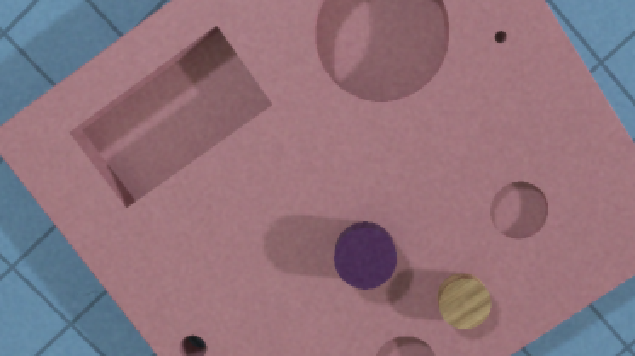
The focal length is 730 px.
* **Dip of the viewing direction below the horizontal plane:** 82°
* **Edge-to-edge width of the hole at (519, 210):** 2 cm
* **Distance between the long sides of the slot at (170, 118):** 3 cm
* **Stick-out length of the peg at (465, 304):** 1 cm
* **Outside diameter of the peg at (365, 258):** 2 cm
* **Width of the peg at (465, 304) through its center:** 2 cm
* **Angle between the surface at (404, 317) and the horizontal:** 0°
